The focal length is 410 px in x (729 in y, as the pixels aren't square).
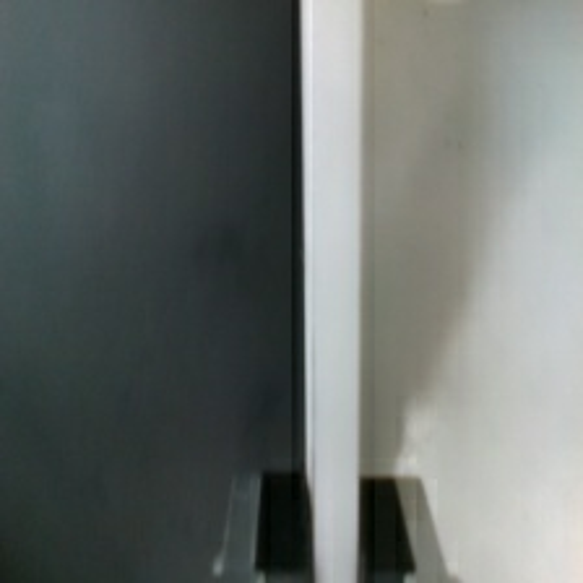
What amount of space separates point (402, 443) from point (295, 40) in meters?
0.061

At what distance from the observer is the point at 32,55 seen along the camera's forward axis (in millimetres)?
116

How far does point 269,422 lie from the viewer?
122 millimetres

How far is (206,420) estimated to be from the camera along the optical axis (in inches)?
4.91

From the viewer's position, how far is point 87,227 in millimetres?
121

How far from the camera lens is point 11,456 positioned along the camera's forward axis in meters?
0.138

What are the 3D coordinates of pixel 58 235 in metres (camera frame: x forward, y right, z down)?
(0.123, -0.070, -0.009)

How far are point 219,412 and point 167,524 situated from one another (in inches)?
1.16

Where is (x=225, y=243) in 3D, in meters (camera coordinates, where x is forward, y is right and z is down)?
(0.116, -0.020, -0.007)

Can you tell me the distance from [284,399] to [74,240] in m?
0.068

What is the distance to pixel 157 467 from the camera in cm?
13.0

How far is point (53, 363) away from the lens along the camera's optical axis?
0.130m

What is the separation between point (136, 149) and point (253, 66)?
3.6 cm

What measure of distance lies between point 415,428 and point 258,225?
0.051 m

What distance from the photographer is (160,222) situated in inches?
4.62

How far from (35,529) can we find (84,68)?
0.090 meters

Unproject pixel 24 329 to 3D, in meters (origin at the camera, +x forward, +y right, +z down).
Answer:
(0.129, -0.085, 0.007)

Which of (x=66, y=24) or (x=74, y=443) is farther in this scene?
(x=74, y=443)

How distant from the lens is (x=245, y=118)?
0.109 m
